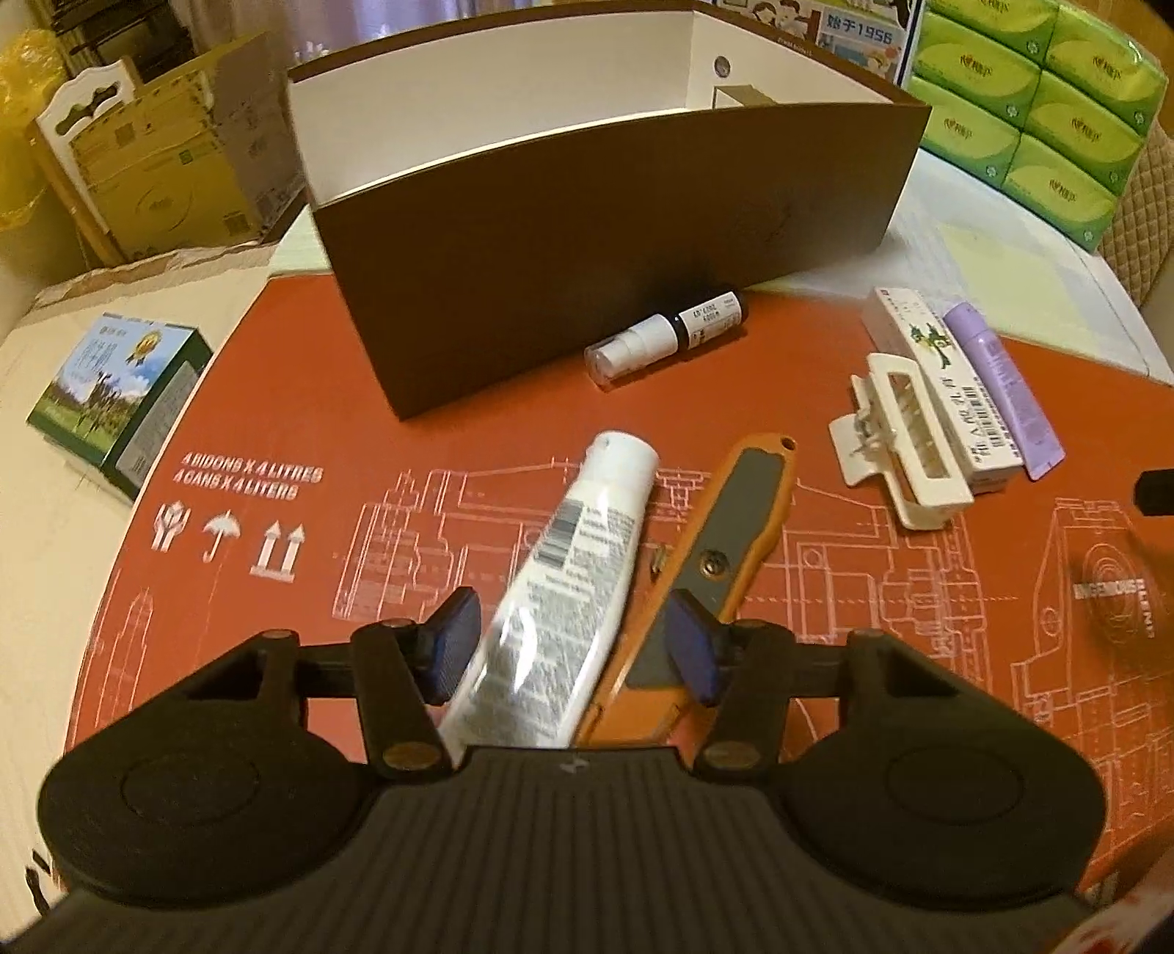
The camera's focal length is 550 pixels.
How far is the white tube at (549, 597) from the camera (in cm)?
19.5
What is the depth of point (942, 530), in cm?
21.0
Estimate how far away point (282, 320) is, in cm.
29.3
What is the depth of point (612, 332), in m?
0.27
